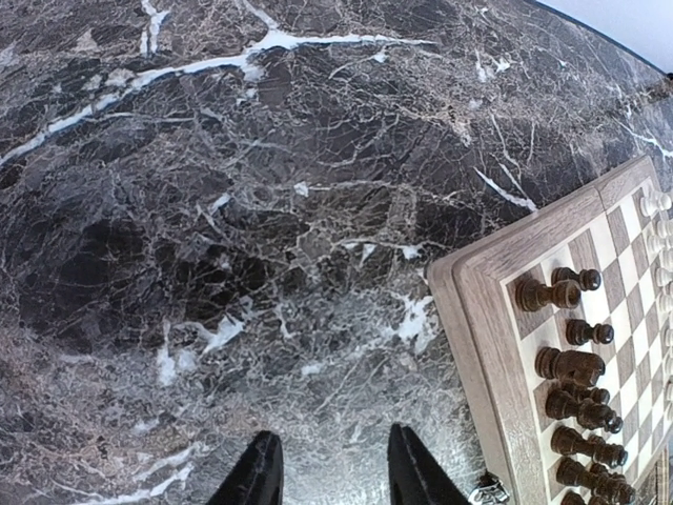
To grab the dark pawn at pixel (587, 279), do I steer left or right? With respect to the fingers, the dark pawn at pixel (587, 279) is located on the right.
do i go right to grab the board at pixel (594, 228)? Yes.
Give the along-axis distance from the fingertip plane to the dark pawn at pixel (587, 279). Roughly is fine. Depth-wise, along the approach, the dark pawn at pixel (587, 279) lies in front of the fingers by 7 cm.
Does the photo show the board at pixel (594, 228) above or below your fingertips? The board at pixel (594, 228) appears above the fingertips in the photo.
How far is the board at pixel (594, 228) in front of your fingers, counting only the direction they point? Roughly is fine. The approach-axis offset between the TCP and the board at pixel (594, 228) is 12 cm.
